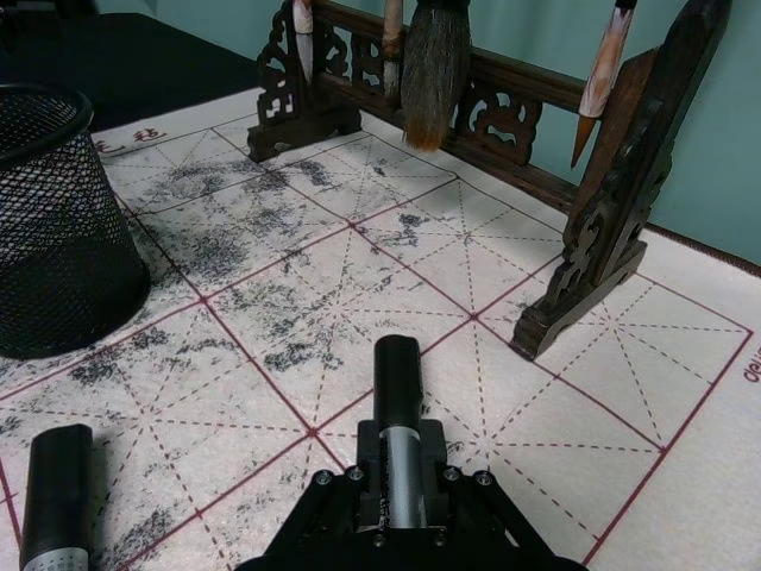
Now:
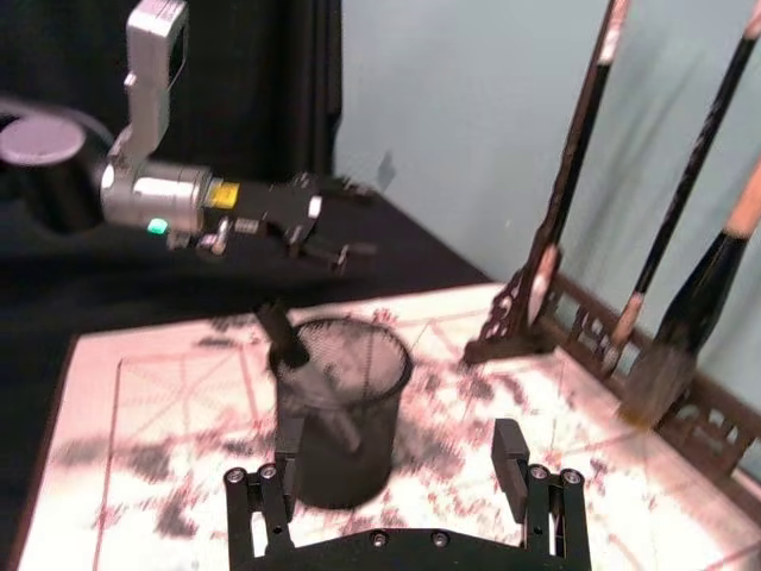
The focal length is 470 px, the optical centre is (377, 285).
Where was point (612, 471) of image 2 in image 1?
[425, 220]
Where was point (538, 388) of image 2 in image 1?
[340, 165]
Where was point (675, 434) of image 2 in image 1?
[471, 147]
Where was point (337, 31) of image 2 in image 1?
out of view
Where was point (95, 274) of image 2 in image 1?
out of view
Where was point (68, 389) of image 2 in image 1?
out of view
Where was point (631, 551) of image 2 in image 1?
[445, 287]
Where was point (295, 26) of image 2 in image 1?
out of view
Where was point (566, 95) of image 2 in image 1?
out of view
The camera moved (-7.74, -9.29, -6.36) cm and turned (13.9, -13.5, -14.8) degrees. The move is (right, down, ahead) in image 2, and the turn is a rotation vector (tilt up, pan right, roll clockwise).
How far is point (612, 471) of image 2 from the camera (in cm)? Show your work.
In image 1: (425, 220)
Lens distortion: small
Without the rotation = (425, 220) rotated by (-13.9, 13.5, 14.8) degrees = (542, 364)
Disparity in y = 364 − 471 = -107 px
Pixels from centre = 364 − 285 = 79 px
Depth = (focal length × move down − pixels from centre × move ahead) / disparity = (470 × (-9.29) − 79 × (-6.36)) / (-107) = (-4366.3 − (-502.44)) / (-107) = -3863.86 / (-107) = 36.1 cm
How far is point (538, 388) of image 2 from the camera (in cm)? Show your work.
In image 1: (340, 165)
Lens distortion: small
Without the rotation = (340, 165) rotated by (-13.9, 13.5, 14.8) degrees = (467, 289)
Disparity in y = 289 − 388 = -99 px
Pixels from centre = 289 − 285 = 4 px
Depth = (focal length × move down − pixels from centre × move ahead) / disparity = (470 × (-9.29) − 4 × (-6.36)) / (-99) = (-4366.3 − (-25.44)) / (-99) = -4340.86 / (-99) = 43.8 cm
